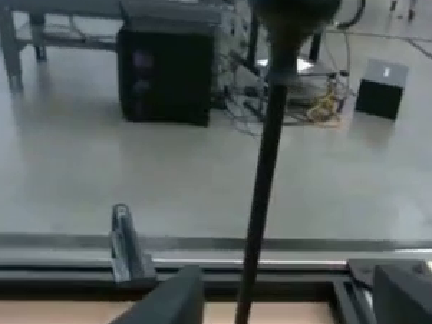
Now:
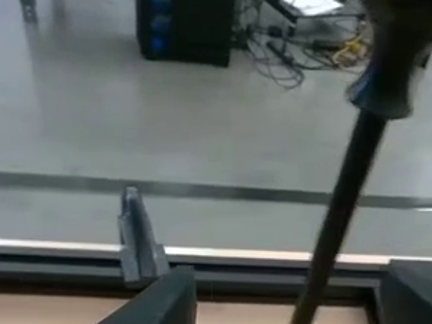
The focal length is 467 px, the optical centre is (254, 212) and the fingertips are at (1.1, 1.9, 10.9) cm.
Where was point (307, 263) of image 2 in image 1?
[278, 265]
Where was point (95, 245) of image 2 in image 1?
[87, 258]
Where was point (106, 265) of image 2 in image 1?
[100, 272]
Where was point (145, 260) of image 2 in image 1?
[135, 266]
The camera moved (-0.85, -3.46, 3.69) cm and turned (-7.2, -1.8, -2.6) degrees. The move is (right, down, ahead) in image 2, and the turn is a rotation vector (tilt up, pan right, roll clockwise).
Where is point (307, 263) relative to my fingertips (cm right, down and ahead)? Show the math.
Same point in image 1: (278, 265)
Lens distortion: small
With the camera's turn undone = (278, 265) rotated by (7.2, 1.8, 2.6) degrees = (291, 208)
Shift in y = 208 - 263 = -55 px
Pixels from centre = 208 - 212 = -4 px
Depth = (focal length · move down - pixels from centre · move ahead) / shift = (467 · (-3.46) - (-4) · 3.69) / (-55) = (-1615.82 - (-14.76)) / (-55) = -1601.06 / (-55) = 29.1 cm
Right of the camera = (x - centre x) · depth / focal length = (307 - 254) · 29.1 / 467 = 3.3 cm
Down from the camera = (y - centre y) · depth / focal length = (263 - 212) · 29.1 / 467 = 3.2 cm
Offset = (right, down, depth) - fingertips = (3.3, 3.2, 29.1) - (1.1, 1.9, 10.9) = (2.2, 1.3, 18.2) cm
Is that point where the fingertips would close? no
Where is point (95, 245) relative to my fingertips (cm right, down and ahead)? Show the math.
Same point in image 1: (87, 258)
Lens distortion: small
With the camera's turn undone = (87, 258) rotated by (7.2, 1.8, 2.6) degrees = (103, 192)
Shift in y = 192 - 245 = -53 px
Pixels from centre = 192 - 212 = -20 px
Depth = (focal length · move down - pixels from centre · move ahead) / shift = (467 · (-3.46) - (-20) · 3.69) / (-53) = (-1615.82 - (-73.8)) / (-53) = -1542.02 / (-53) = 29.1 cm
Right of the camera = (x - centre x) · depth / focal length = (95 - 254) · 29.1 / 467 = -9.9 cm
Down from the camera = (y - centre y) · depth / focal length = (245 - 212) · 29.1 / 467 = 2.1 cm
Offset = (right, down, depth) - fingertips = (-9.9, 2.1, 29.1) - (1.1, 1.9, 10.9) = (-11.0, 0.2, 18.2) cm
Is that point where the fingertips would close? no
